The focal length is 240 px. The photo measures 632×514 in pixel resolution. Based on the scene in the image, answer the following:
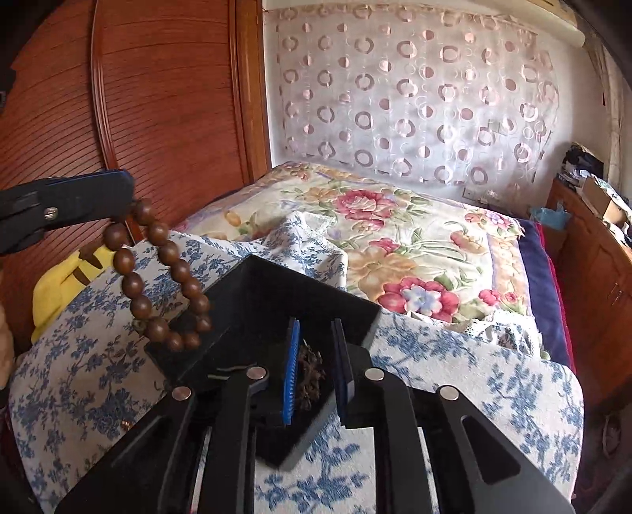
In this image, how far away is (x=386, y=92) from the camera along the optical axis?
1392 millimetres

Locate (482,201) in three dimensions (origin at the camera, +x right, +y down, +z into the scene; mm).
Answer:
(1300, -506, 1507)

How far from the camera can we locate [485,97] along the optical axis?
3.448ft

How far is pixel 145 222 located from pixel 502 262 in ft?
3.23

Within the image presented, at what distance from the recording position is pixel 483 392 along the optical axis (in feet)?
0.50

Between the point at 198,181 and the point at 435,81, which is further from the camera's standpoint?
the point at 435,81

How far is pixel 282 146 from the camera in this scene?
2.06 metres

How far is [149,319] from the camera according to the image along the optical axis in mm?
99

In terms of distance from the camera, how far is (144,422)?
0.05 meters

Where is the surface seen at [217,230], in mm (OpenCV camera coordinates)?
(-334, -123, 779)

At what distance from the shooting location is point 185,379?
6.87 inches

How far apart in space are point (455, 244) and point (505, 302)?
301mm

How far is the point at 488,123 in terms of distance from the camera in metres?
1.16

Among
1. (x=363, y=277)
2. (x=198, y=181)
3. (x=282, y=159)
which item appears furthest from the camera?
(x=282, y=159)

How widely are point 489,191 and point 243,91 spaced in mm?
1784

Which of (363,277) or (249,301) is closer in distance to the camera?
(249,301)

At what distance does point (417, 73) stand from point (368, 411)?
6.359ft

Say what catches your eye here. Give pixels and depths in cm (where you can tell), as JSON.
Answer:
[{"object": "wooden bead bracelet", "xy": [158, 277]}, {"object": "wooden wardrobe", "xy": [158, 99], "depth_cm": 61.7}, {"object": "yellow cushion", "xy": [67, 277]}, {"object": "blue-and-white cloth", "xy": [474, 380], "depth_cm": 16.2}, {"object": "black box", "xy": [277, 293], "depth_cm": 21.1}]
